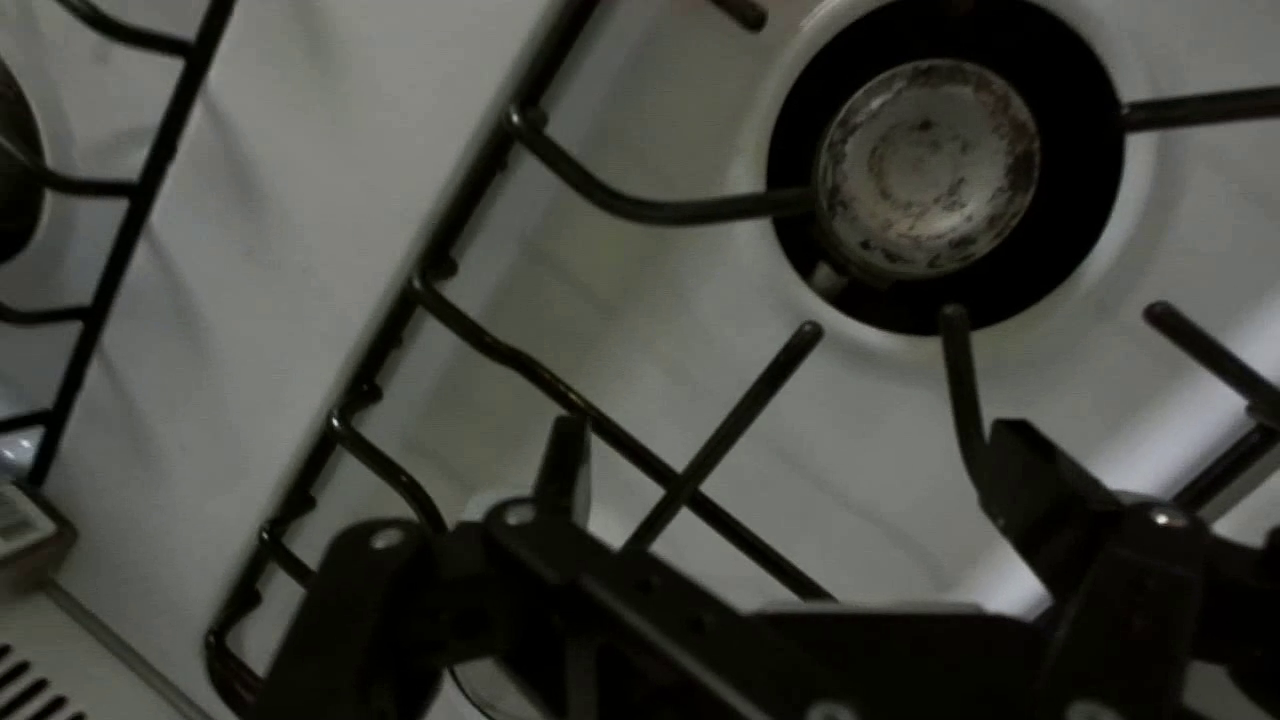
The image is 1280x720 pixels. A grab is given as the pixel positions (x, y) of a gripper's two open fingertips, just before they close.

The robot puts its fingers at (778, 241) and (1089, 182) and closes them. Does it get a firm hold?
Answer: Yes

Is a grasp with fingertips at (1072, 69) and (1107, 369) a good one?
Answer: No

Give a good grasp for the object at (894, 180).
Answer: [[891, 313], [947, 21]]

